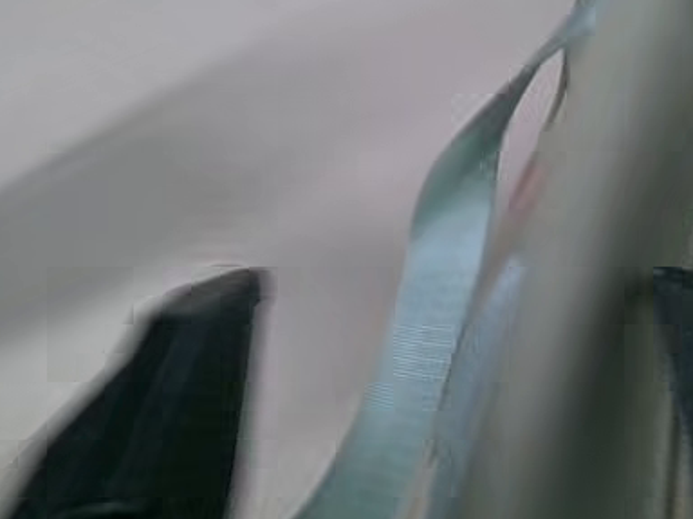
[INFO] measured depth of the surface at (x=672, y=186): 9.8 cm
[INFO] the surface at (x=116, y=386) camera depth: 7.4 cm
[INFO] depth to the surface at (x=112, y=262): 28.8 cm
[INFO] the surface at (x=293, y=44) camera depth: 32.5 cm
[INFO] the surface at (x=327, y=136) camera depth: 30.0 cm
